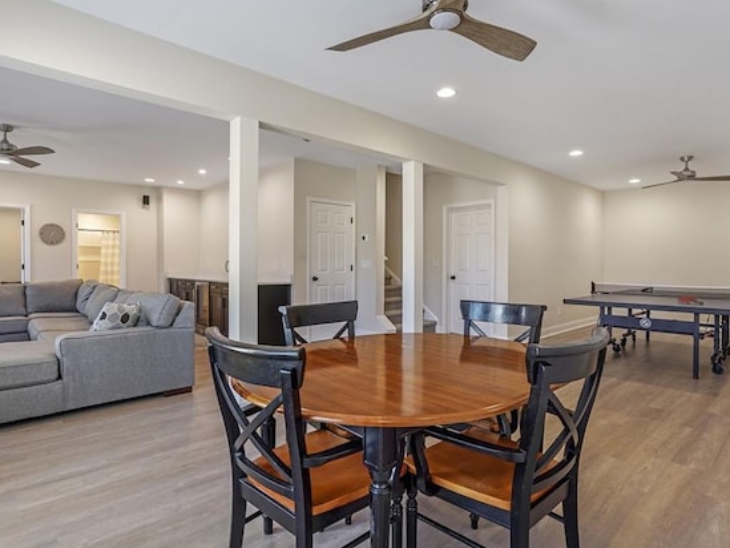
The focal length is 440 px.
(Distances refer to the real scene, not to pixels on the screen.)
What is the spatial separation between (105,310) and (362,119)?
2854 millimetres

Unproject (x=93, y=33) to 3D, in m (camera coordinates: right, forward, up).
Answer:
(-1.61, 2.55, 1.42)

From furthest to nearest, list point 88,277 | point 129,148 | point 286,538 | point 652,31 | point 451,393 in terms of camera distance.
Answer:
point 88,277 > point 129,148 > point 652,31 > point 286,538 > point 451,393

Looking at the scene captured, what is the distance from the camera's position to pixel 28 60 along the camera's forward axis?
2.33 metres

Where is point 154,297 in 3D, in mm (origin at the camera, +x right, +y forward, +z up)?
(-1912, 3920, -212)

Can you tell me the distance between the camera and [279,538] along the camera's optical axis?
189 centimetres

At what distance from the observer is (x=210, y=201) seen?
8241 mm

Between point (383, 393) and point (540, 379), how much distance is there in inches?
19.1

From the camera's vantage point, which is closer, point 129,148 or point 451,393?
point 451,393

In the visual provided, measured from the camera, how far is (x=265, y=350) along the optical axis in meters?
1.19

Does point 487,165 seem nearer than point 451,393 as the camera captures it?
No

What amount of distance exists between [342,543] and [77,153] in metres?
6.10

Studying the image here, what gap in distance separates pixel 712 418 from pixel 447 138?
11.7ft

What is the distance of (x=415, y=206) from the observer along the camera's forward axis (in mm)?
4690

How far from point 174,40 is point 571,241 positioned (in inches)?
272

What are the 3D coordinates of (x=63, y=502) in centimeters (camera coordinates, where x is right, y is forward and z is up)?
(-149, 211, -112)

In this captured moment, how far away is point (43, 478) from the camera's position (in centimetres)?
234

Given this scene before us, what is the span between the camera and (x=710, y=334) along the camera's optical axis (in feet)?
16.6

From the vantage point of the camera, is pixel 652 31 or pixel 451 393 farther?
pixel 652 31

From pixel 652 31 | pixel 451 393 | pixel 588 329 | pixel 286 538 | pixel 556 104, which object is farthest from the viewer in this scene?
pixel 588 329

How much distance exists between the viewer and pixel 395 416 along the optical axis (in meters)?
1.22

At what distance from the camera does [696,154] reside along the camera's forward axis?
5.83 m

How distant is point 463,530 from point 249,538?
94 cm
